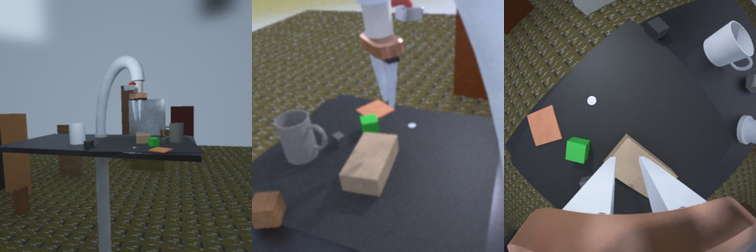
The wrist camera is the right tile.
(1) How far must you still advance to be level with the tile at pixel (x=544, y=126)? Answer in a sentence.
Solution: To be level with the tile at pixel (x=544, y=126), the gripper must still advance 11.5 cm.
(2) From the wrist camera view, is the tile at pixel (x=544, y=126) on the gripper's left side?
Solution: yes
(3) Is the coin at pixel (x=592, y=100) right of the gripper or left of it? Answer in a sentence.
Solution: In the photo, the coin at pixel (x=592, y=100) is found to the left of the gripper.
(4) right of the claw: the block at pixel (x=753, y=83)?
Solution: yes
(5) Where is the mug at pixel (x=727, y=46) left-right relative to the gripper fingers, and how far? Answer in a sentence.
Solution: For the fingers to line up with the mug at pixel (x=727, y=46), the hand should shift 22.5 cm to the right.
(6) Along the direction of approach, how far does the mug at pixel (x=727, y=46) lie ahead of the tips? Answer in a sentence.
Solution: In the gripper's forward direction, the gap from the tips to the mug at pixel (x=727, y=46) measures 4.8 cm.
